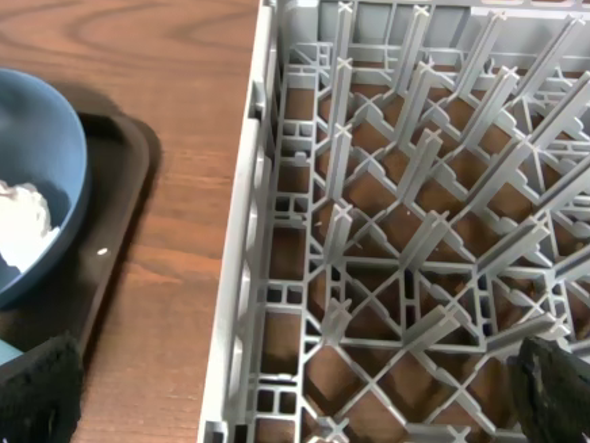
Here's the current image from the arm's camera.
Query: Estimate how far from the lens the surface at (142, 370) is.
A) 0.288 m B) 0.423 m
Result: A) 0.288 m
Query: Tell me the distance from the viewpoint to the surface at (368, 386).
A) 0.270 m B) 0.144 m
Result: A) 0.270 m
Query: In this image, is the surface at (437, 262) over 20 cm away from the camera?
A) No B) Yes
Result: B) Yes
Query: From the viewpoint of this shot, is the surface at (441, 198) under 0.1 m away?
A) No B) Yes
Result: A) No
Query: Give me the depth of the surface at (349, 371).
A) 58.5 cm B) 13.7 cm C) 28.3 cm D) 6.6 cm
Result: C) 28.3 cm
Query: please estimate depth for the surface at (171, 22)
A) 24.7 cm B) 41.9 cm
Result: B) 41.9 cm
